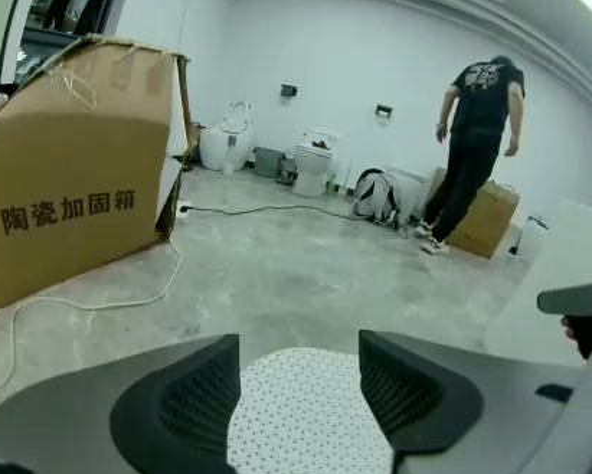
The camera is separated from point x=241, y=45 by 216 centimetres.
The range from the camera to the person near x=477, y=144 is 108 centimetres.
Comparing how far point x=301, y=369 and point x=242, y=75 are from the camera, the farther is point x=242, y=75.
